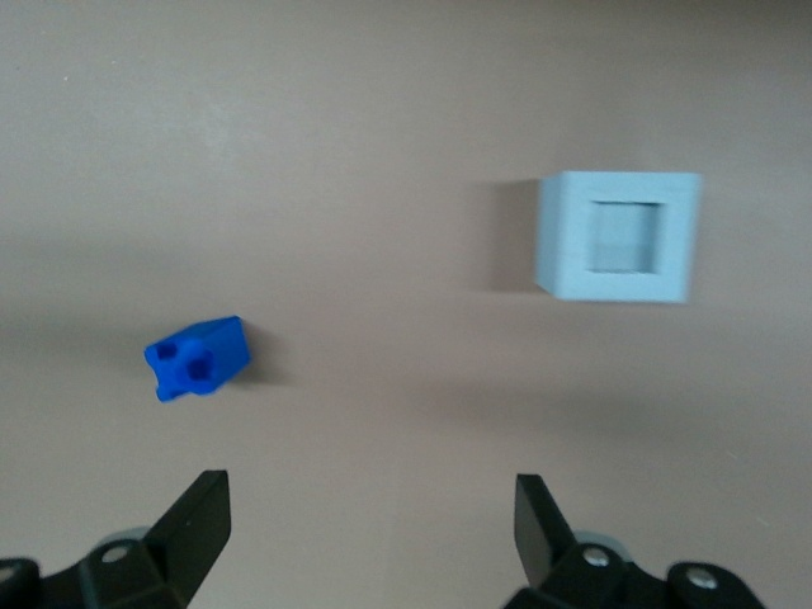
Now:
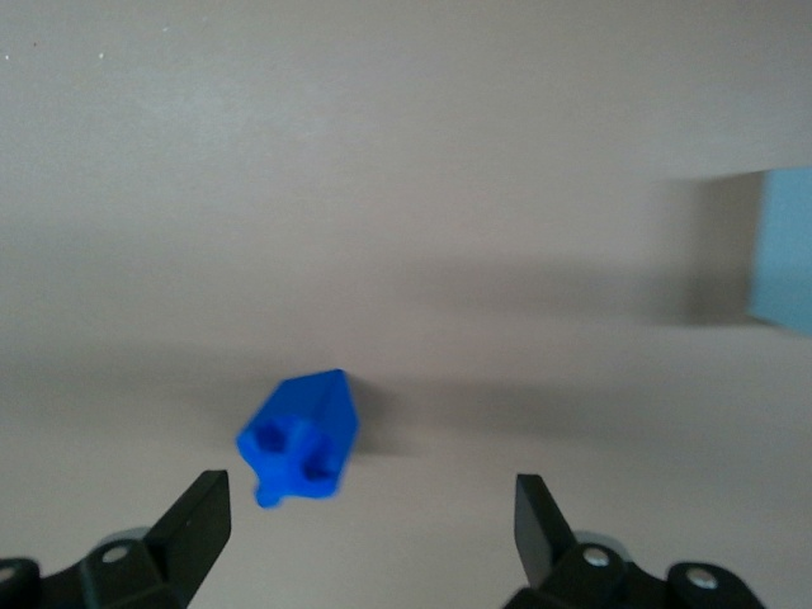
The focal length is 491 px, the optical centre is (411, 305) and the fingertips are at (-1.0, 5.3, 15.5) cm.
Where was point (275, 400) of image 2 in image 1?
[184, 332]
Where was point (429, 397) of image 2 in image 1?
[306, 341]
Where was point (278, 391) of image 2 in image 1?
[188, 328]
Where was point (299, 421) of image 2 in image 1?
[191, 339]
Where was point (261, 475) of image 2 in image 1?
[159, 375]
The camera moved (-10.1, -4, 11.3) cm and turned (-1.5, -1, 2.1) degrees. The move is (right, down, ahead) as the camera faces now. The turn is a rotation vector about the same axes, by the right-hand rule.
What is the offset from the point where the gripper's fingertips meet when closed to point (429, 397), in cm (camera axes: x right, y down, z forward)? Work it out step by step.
Match in image 1: (306, 341)
Lens distortion: small
Corrected for the turn = (306, 341) rotated by (1.5, 1, -2.1) degrees = (316, 332)
Shift in x = 316 - 429 = -113 px
Pixels from centre = 316 - 411 = -95 px
Depth = (focal length * move right - pixels from centre * move ahead) / shift = (491 * (-10.1) - (-95) * 11.3) / (-113) = (-4959.1 - (-1073.5)) / (-113) = -3885.6 / (-113) = 34.4 cm
Right of the camera = (x - centre x) * depth / focal length = (429 - 411) * 34.4 / 491 = 1.3 cm
Down from the camera = (y - centre y) * depth / focal length = (397 - 305) * 34.4 / 491 = 6.4 cm
Offset = (right, down, depth) - fingertips = (1.3, 6.4, 34.4) - (-1.0, 5.3, 15.5) = (2.3, 1.1, 18.9) cm
Would closing now pinch that exact spot? no
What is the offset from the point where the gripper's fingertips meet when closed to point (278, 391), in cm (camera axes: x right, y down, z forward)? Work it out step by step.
Match in image 1: (188, 328)
Lens distortion: small
Corrected for the turn = (188, 328) rotated by (1.5, 1, -2.1) degrees = (199, 323)
Shift in x = 199 - 278 = -79 px
Pixels from centre = 199 - 411 = -212 px
Depth = (focal length * move right - pixels from centre * move ahead) / shift = (491 * (-10.1) - (-212) * 11.3) / (-79) = (-4959.1 - (-2395.6)) / (-79) = -2563.5 / (-79) = 32.4 cm
Right of the camera = (x - centre x) * depth / focal length = (278 - 411) * 32.4 / 491 = -8.8 cm
Down from the camera = (y - centre y) * depth / focal length = (391 - 305) * 32.4 / 491 = 5.7 cm
Offset = (right, down, depth) - fingertips = (-8.8, 5.7, 32.4) - (-1.0, 5.3, 15.5) = (-7.8, 0.4, 16.9) cm
Would closing now pinch that exact spot? no
